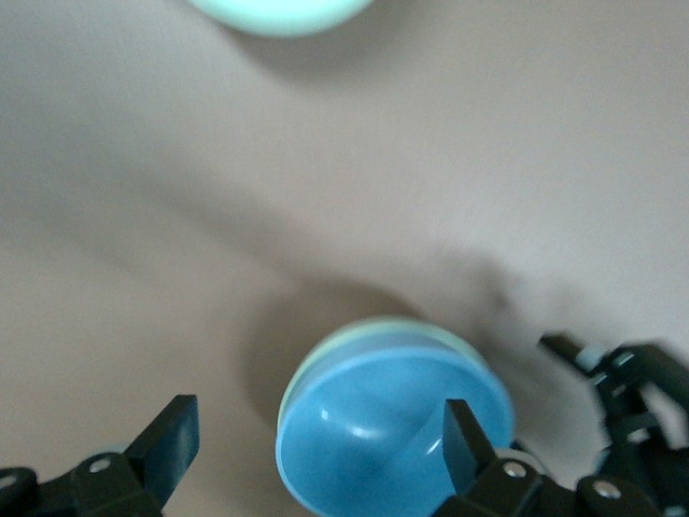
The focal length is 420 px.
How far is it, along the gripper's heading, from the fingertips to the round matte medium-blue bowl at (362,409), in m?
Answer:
0.117 m
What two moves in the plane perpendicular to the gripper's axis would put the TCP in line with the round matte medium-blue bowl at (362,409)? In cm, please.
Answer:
right: 2.0 cm; down: 4.9 cm
